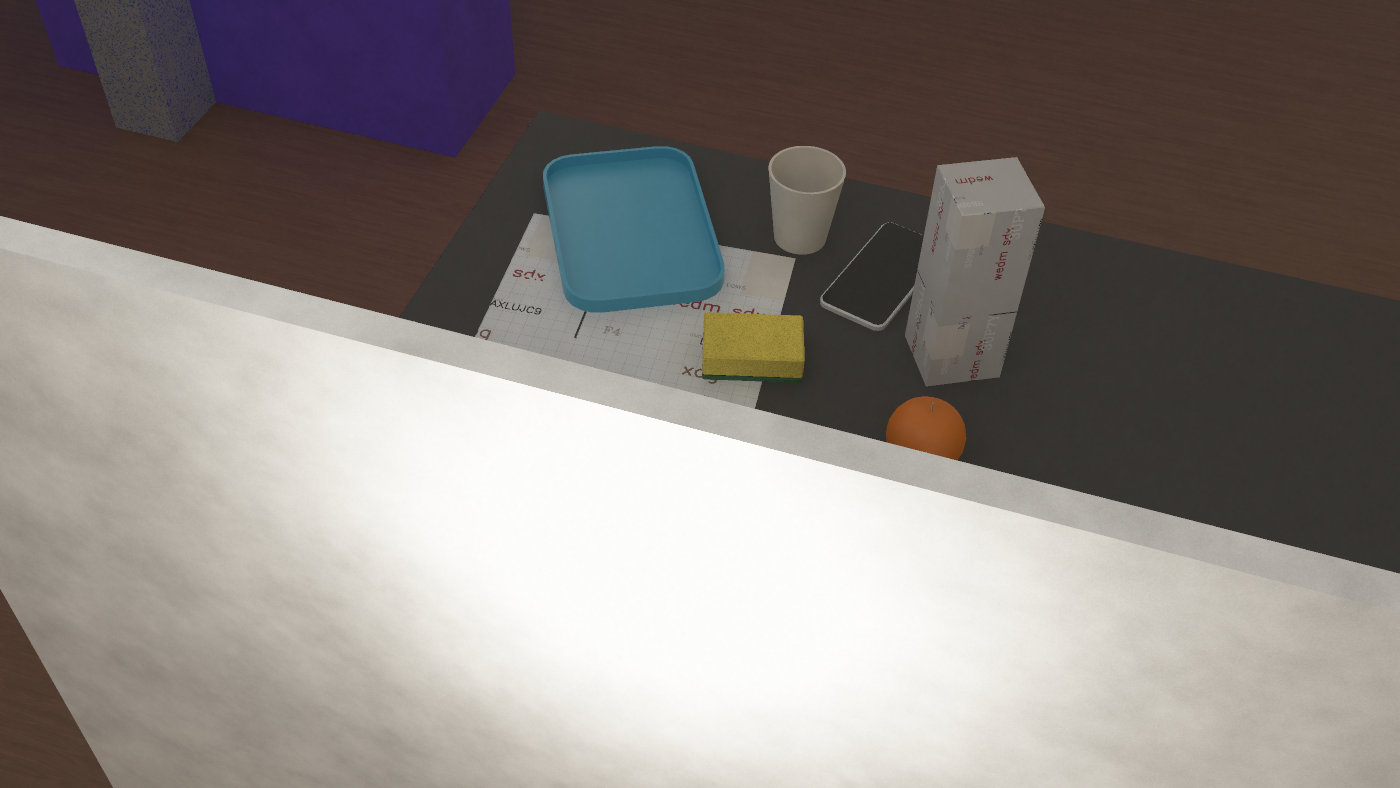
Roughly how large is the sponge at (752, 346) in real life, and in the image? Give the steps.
Physical size: about 9.7 cm
Edges: (703, 345), (803, 349)
Size in the image = sqrt((803 - 703)^2 + (349 - 345)^2) = 100 px
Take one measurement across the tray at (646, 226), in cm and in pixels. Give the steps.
Physical size: about 17.3 cm
Edges: (553, 237), (710, 219)
Size in the image = sqrt((710 - 553)^2 + (237 - 219)^2) = 158 px
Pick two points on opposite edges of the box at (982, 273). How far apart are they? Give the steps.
Physical size: about 10.0 cm
Edges: (919, 261), (1024, 281)
Size in the image = sqrt((1024 - 919)^2 + (281 - 261)^2) = 107 px
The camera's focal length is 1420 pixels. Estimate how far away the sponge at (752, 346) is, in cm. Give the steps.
Depth = focal length * physical size / size in the image = 1420 * 9.7 / 100 = 137.7 cm
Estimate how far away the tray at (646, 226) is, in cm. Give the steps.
Depth = focal length * physical size / size in the image = 1420 * 17.3 / 158 = 155.5 cm
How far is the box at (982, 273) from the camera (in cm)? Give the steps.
Depth = focal length * physical size / size in the image = 1420 * 10.0 / 107 = 132.7 cm
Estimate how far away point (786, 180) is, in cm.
152.6
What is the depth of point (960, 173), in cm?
128.2
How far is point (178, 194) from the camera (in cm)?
254.2
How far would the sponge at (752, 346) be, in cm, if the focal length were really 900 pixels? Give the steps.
Depth = focal length * physical size / size in the image = 900 * 9.7 / 100 = 87.3 cm
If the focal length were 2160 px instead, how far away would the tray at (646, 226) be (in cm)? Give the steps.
Depth = focal length * physical size / size in the image = 2160 * 17.3 / 158 = 236.5 cm
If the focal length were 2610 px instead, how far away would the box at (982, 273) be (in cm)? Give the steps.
Depth = focal length * physical size / size in the image = 2610 * 10.0 / 107 = 243.9 cm
